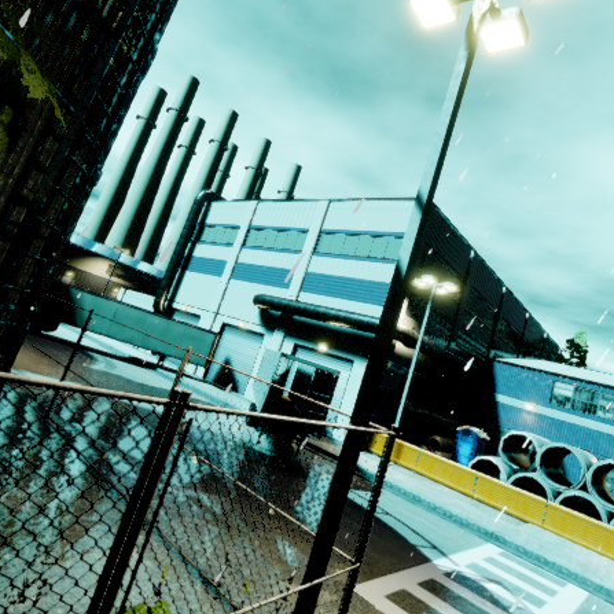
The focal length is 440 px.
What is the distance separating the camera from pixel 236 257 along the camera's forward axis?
119 feet

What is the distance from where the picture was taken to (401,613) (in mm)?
8234

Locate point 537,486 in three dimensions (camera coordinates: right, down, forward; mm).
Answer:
(13932, 10744, 26526)

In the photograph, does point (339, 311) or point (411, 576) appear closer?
point (411, 576)

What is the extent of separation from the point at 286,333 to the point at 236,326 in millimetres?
5389

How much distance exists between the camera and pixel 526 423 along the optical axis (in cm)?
2783

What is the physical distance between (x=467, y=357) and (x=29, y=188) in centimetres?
3259

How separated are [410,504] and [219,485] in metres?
7.99

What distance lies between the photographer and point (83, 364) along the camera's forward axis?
952 inches

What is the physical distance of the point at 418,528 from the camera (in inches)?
545

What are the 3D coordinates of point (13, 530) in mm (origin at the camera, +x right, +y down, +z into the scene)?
(-4247, 3223, 6814)

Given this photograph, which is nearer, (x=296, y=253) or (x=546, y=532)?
(x=546, y=532)

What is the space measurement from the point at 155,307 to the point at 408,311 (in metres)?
23.6

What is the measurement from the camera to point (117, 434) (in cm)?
1359

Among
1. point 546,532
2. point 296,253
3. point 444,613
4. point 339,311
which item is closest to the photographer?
point 444,613

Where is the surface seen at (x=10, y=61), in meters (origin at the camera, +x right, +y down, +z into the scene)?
(-3.47, -2.90, 5.15)

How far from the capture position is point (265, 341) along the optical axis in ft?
103

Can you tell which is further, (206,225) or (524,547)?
(206,225)

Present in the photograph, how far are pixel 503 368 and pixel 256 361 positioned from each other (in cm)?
1699

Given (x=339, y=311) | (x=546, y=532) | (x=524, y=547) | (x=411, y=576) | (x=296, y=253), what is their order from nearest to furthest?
(x=411, y=576), (x=524, y=547), (x=546, y=532), (x=339, y=311), (x=296, y=253)

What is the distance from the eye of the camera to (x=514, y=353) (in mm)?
42174

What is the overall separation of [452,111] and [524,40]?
2.50 meters

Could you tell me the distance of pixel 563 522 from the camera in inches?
709
